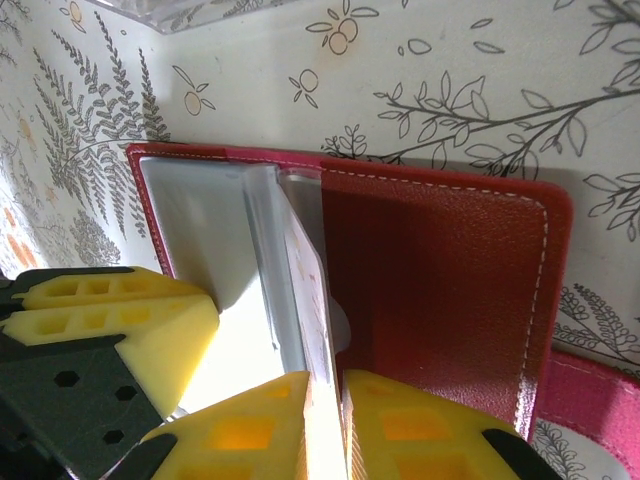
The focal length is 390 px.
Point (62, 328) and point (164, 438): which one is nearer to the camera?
point (164, 438)
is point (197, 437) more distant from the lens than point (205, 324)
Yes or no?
no
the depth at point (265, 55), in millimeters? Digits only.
106
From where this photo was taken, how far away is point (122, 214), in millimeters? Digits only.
204
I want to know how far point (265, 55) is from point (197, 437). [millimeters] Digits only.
93
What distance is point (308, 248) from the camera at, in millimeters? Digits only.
110
